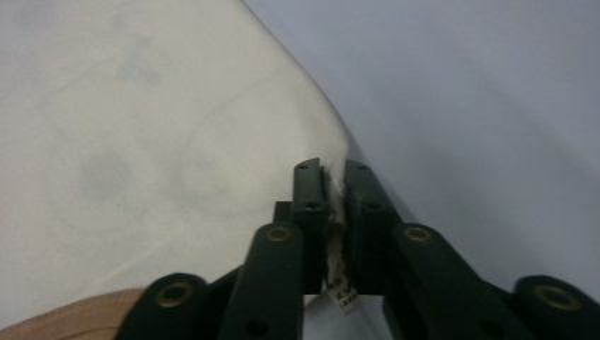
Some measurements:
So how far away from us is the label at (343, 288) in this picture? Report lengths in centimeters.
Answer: 8.1
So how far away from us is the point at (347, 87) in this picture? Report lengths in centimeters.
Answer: 12.7
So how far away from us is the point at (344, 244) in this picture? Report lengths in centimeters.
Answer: 8.4
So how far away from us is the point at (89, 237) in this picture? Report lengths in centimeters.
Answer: 11.6
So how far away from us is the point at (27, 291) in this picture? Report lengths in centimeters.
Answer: 10.9
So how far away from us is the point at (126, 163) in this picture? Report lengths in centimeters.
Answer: 12.6
